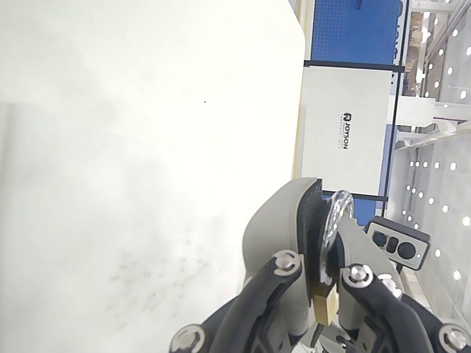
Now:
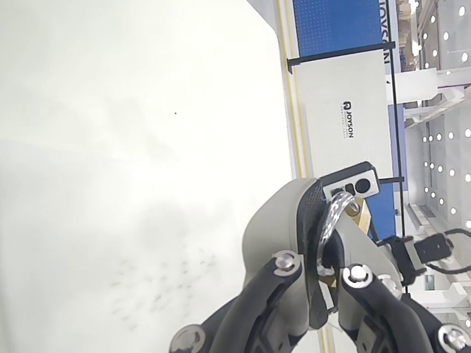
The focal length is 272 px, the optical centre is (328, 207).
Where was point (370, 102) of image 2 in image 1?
[369, 118]
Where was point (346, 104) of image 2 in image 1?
[347, 115]
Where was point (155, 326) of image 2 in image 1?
[144, 325]
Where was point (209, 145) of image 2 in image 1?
[228, 140]
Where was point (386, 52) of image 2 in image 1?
[394, 74]
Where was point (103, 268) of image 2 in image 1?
[106, 259]
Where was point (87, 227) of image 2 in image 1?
[99, 213]
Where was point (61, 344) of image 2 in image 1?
[49, 341]
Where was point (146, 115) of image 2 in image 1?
[179, 100]
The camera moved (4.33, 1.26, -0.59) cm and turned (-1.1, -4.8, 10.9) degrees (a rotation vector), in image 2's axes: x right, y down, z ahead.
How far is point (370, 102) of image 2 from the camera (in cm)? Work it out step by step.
Same point in image 1: (369, 118)
Lens distortion: small
Corrected for the turn = (369, 118) rotated by (1.1, 4.8, -10.9) degrees = (374, 102)
Parallax in x = 374 - 370 = 4 px, too small to triangulate
Estimated depth ≈ 269.3 cm
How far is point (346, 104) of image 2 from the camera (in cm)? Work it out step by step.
Same point in image 1: (347, 115)
Lens distortion: small
Corrected for the turn = (347, 115) rotated by (1.1, 4.8, -10.9) degrees = (352, 104)
Parallax in x = 352 - 346 = 6 px, too small to triangulate
Estimated depth ≈ 273.3 cm
